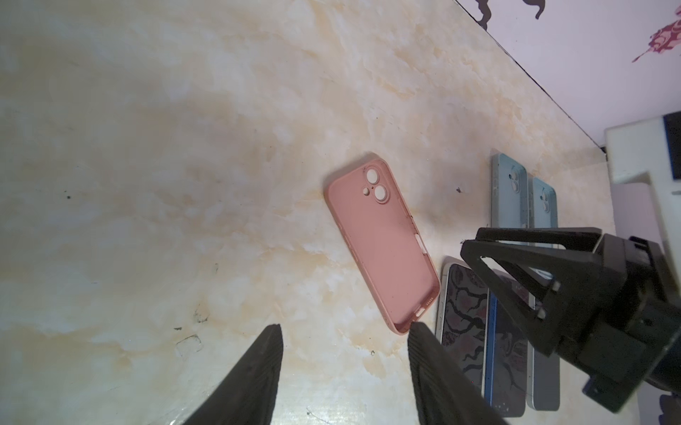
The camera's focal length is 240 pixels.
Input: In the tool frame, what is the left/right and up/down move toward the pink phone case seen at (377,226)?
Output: right by 34 millimeters / down by 37 millimeters
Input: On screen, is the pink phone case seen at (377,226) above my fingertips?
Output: yes
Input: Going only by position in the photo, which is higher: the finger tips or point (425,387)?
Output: the finger tips
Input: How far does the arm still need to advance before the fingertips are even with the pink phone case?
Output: about 138 millimeters
